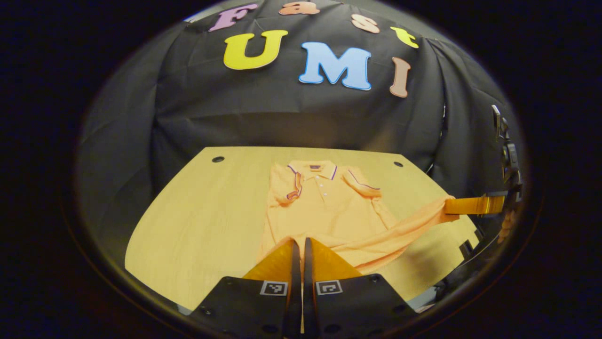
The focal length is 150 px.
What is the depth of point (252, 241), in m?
0.289
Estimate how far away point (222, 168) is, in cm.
55.2
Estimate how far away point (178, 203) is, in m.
0.347
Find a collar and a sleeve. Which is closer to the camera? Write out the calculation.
Collar: pixel (312, 168), depth: about 56.7 cm
Sleeve: pixel (354, 178), depth: about 48.9 cm
Comparison: 48.9 < 56.7
Answer: sleeve
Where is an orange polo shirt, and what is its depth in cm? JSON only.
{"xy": [327, 207], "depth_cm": 39.6}
